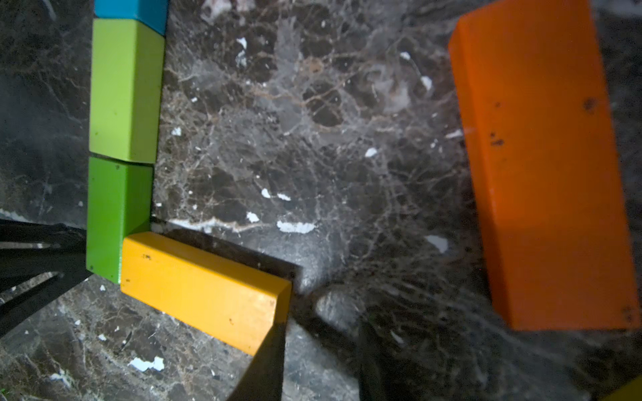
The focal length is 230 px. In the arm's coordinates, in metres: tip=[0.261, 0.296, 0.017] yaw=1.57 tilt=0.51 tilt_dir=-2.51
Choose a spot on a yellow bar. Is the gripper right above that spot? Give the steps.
Yellow bar: at (205, 291)
Going straight down, the gripper lands at: (324, 325)
Offset right in the picture ≈ -0.051 m
Offset up in the picture ≈ 0.013 m
Picture right, in the arm's axes = (cos(yaw), sin(yaw)) = (cos(1.57), sin(1.57)) = (0.001, 1.000)
Picture up, in the arm's axes = (-sin(yaw), cos(yaw)) = (-1.000, 0.001)
Move = offset right × picture right + offset up × picture up = -0.051 × (0.001, 1.000) + 0.013 × (-1.000, 0.001) = (-0.013, -0.051) m
Goal = tip + move = (0.261, 0.296) + (-0.013, -0.051) = (0.248, 0.245) m
Length of the move = √((-0.013)² + (-0.051)²) = 0.053 m
Lined up (within 0.02 m)? 0.053 ≥ 0.02, so no
